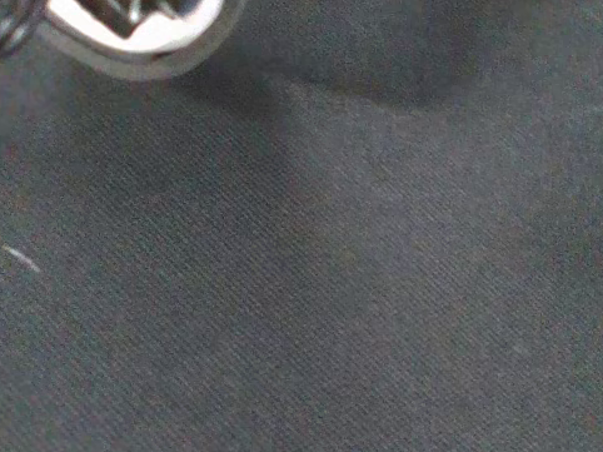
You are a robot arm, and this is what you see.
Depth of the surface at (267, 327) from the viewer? around 11.9 centimetres
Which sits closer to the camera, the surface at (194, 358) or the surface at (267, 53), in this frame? the surface at (194, 358)
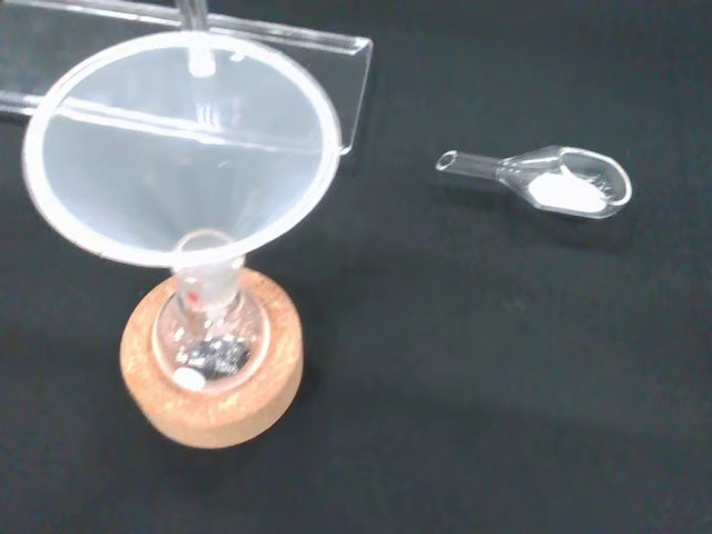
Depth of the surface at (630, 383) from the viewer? around 33.9 centimetres
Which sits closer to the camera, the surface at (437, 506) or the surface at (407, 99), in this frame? the surface at (437, 506)
